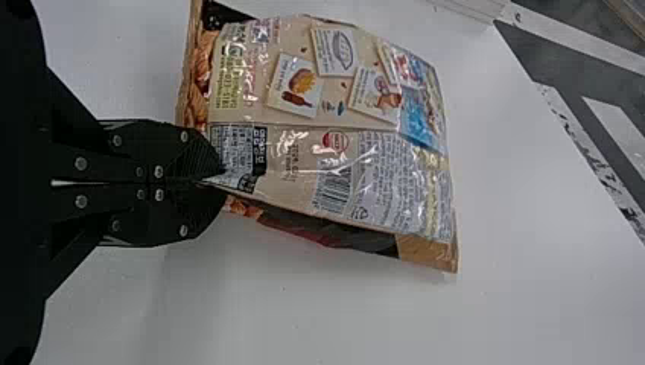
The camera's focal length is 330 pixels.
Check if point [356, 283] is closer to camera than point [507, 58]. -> Yes
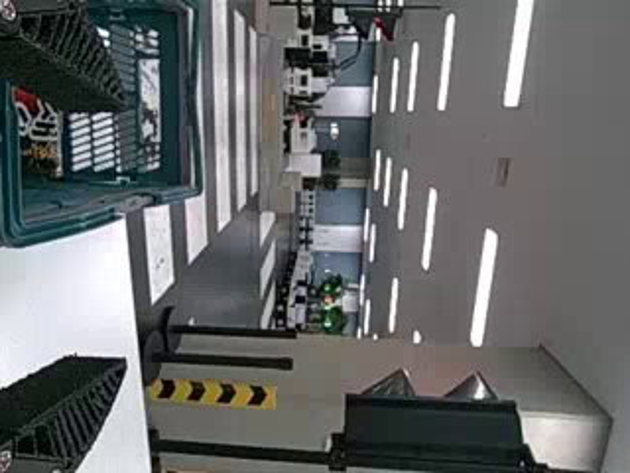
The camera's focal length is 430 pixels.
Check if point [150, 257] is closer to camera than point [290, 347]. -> Yes
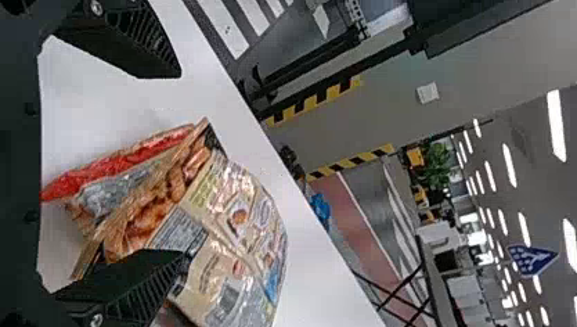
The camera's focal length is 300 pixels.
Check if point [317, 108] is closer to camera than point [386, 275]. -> Yes
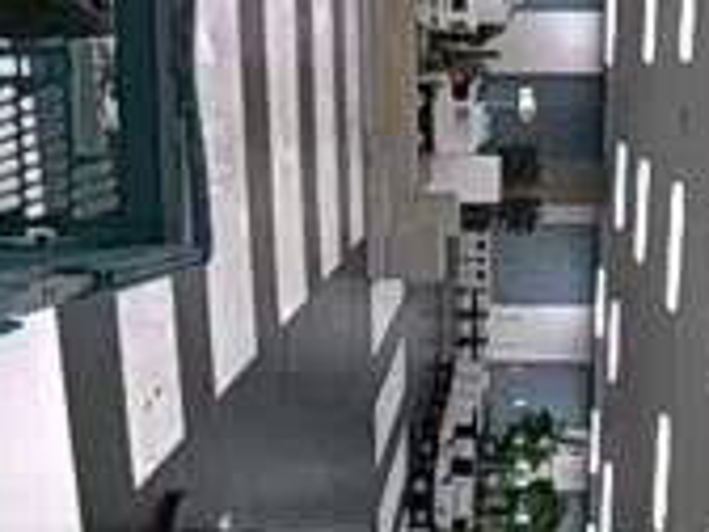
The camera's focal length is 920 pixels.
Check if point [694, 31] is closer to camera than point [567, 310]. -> Yes
